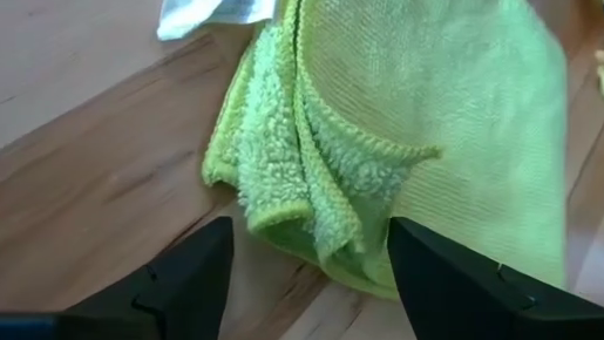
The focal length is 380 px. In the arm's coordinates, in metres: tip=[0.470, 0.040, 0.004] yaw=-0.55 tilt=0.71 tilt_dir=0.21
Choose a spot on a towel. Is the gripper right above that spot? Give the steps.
Towel: at (392, 115)
Spot straight below the gripper: (317, 236)
Gap right in the image ~ 0.035 m
Gap up in the image ~ 0.041 m
Image right, in the arm's axes = (cos(yaw), sin(yaw)) = (cos(-0.55), sin(-0.55)) = (0.853, -0.523)
Image up, in the arm's axes = (-sin(yaw), cos(yaw)) = (0.523, 0.853)
Move = gap right * image right + gap up * image up = 0.035 * (0.853, -0.523) + 0.041 * (0.523, 0.853) = (0.051, 0.017) m
Target = tip + move = (0.470, 0.040) + (0.051, 0.017) = (0.521, 0.057) m
Distance to move = sqrt(0.051**2 + 0.017**2) = 0.054 m
Lined up (within 0.02 m)? 0.054 >= 0.02, so no
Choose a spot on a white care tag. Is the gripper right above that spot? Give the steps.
White care tag: at (244, 6)
Spot straight below the gripper: (317, 236)
Gap right in the image ~ -0.021 m
Gap up in the image ~ 0.067 m
Image right, in the arm's axes = (cos(yaw), sin(yaw)) = (cos(-0.55), sin(-0.55)) = (0.853, -0.523)
Image up, in the arm's axes = (-sin(yaw), cos(yaw)) = (0.523, 0.853)
Move = gap right * image right + gap up * image up = -0.021 * (0.853, -0.523) + 0.067 * (0.523, 0.853) = (0.017, 0.068) m
Target = tip + move = (0.470, 0.040) + (0.017, 0.068) = (0.487, 0.108) m
Distance to move = sqrt(0.017**2 + 0.068**2) = 0.070 m
Lined up (within 0.02 m)? 0.070 >= 0.02, so no
